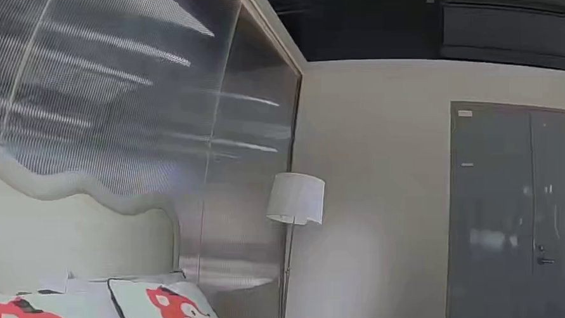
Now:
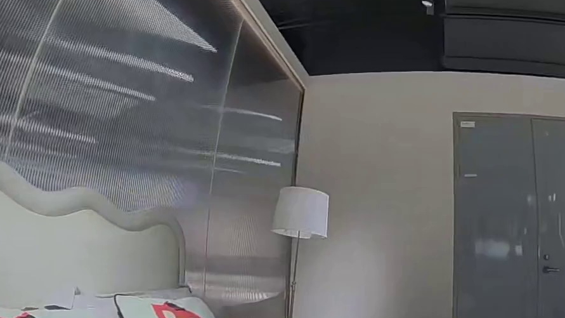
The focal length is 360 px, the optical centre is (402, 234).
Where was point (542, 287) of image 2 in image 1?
[536, 279]
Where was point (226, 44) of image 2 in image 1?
[223, 28]
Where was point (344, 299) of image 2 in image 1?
[338, 286]
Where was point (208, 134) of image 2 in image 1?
[205, 118]
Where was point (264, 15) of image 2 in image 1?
[262, 0]
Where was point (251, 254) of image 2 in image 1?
[245, 240]
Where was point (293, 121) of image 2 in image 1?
[290, 107]
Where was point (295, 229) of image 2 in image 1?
[290, 215]
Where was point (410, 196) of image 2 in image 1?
[406, 184]
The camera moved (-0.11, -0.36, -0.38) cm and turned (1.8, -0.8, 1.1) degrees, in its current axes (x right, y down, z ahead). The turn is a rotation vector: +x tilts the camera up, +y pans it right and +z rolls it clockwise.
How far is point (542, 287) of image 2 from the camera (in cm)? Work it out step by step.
Same point in image 1: (536, 279)
Lens distortion: too large to triangulate
Depth ≈ 282.6 cm
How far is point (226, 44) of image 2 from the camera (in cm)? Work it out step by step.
Same point in image 1: (223, 28)
Lens distortion: too large to triangulate
Depth ≈ 185.5 cm
